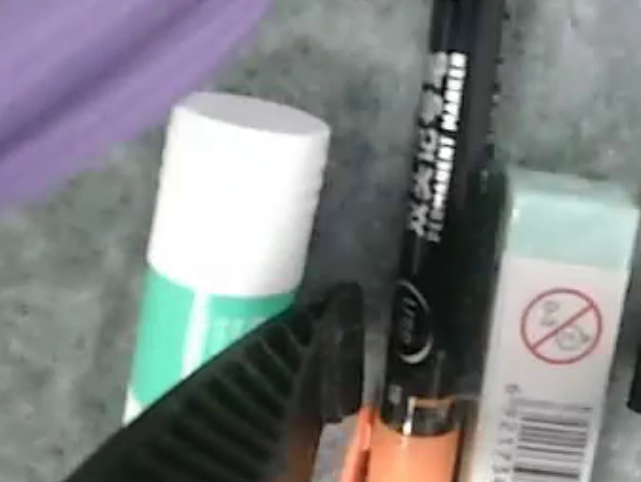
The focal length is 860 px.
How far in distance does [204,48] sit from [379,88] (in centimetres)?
2.6

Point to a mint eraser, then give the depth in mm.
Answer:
(548,372), 109 mm

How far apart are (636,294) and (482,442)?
3.1 cm

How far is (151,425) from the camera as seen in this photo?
0.099 metres

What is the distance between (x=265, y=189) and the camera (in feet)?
0.355

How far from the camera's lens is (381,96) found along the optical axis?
0.390ft

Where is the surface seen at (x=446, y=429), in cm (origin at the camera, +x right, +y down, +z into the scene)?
(1.7, 2.6, 11.9)

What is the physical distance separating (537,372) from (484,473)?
16 mm

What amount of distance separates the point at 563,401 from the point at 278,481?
0.038m

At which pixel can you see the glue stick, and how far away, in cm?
[231,231], 11.0 cm

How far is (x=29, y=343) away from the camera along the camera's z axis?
0.140 metres

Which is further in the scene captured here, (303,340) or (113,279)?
(113,279)

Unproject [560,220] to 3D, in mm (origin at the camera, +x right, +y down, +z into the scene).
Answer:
(29, -2, 103)

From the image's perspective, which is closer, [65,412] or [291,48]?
[291,48]

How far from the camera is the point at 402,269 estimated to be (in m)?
0.116

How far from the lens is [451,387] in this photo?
11.7 cm

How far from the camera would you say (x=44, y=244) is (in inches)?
5.30

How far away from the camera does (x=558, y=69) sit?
0.372ft
